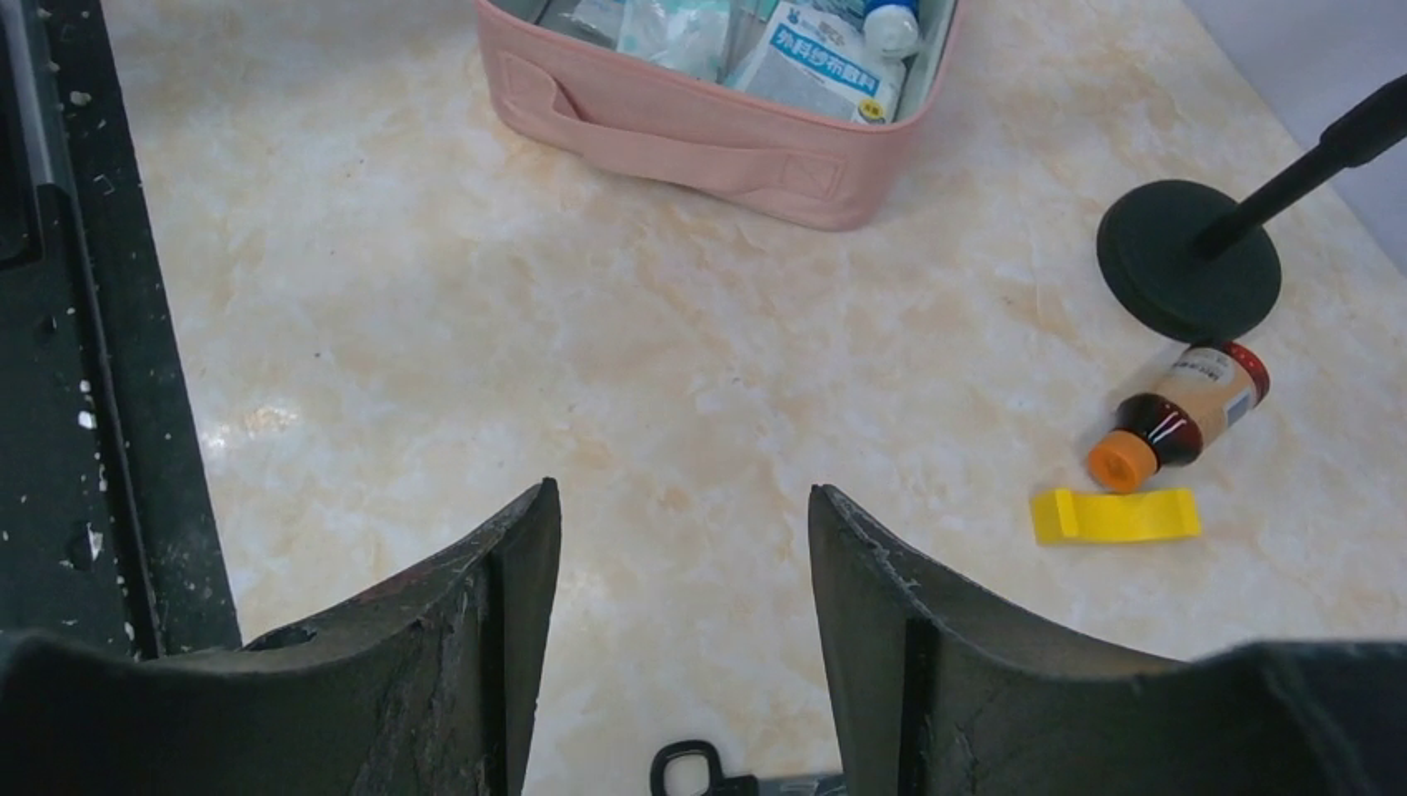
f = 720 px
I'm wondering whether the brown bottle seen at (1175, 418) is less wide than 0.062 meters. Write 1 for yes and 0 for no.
1
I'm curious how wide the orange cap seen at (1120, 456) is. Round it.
The orange cap seen at (1120, 456): about 0.03 meters.
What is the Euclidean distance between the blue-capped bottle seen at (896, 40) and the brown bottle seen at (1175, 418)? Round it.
Approximately 0.26 meters.
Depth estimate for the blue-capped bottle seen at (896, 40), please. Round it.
The blue-capped bottle seen at (896, 40) sits about 0.42 meters away.
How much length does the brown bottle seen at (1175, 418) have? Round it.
close to 0.10 meters
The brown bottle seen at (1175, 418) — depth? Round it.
That's 0.36 meters.
